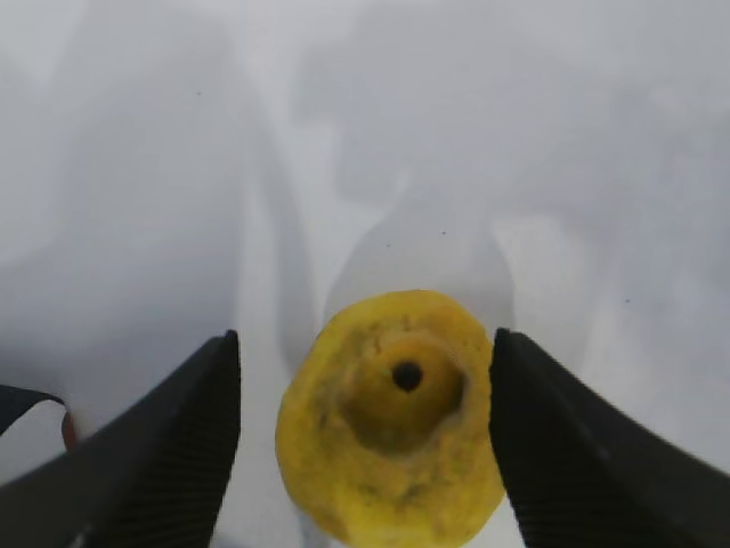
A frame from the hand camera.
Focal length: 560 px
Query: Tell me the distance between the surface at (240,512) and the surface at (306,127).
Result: 5.9in
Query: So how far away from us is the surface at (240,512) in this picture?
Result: 8.3in
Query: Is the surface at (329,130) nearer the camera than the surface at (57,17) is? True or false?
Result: true
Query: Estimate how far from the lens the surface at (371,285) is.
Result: 8.3in
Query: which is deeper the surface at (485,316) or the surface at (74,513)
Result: the surface at (485,316)
